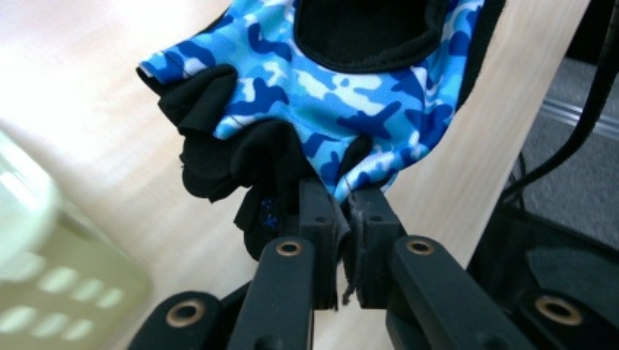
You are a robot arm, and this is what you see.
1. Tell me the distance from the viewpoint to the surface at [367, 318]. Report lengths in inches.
5.7 in, roughly.
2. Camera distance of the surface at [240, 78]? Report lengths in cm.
8.1 cm, roughly.
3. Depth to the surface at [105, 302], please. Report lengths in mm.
The surface at [105, 302] sits about 131 mm away.
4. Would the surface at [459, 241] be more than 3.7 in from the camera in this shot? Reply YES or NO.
YES
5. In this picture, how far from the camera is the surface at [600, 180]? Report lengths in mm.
Maybe 903 mm.
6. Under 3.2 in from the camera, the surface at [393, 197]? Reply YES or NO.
NO
